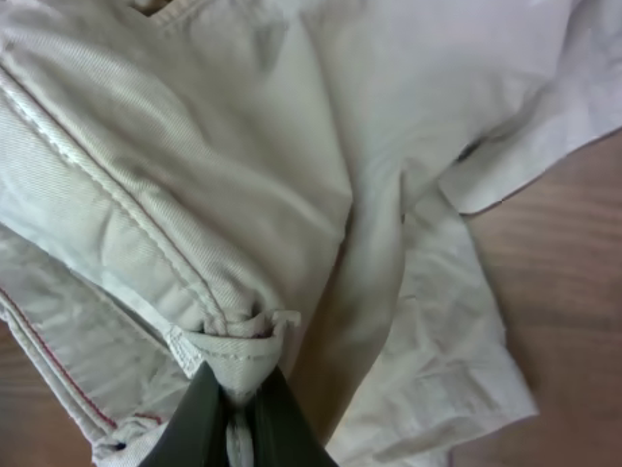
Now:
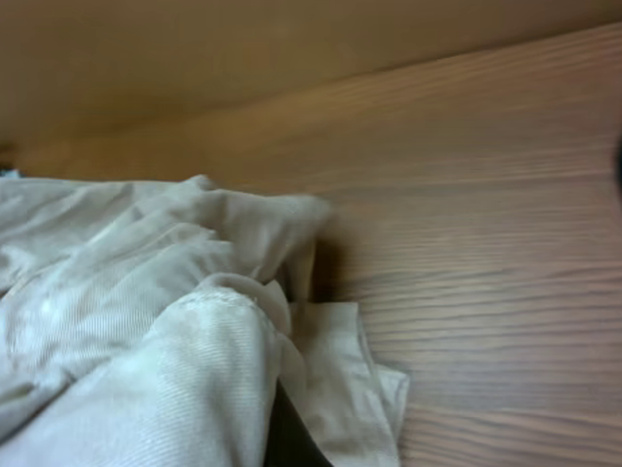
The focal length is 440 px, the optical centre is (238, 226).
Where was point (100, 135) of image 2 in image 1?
out of view
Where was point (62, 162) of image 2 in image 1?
out of view
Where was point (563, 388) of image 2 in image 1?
out of view
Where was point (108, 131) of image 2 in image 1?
out of view
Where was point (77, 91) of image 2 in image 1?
out of view
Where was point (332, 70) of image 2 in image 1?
out of view
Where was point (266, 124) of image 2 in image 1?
out of view
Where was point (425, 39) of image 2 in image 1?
out of view
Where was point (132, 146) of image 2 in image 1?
out of view
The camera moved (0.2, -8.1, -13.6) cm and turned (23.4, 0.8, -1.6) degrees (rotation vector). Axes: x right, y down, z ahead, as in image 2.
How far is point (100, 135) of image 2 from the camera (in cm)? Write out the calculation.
Same point in image 1: out of view, so can't triangulate
Estimated depth ≈ 71.0 cm
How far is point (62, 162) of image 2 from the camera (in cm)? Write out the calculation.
Same point in image 1: out of view, so can't triangulate
Estimated depth ≈ 72.3 cm
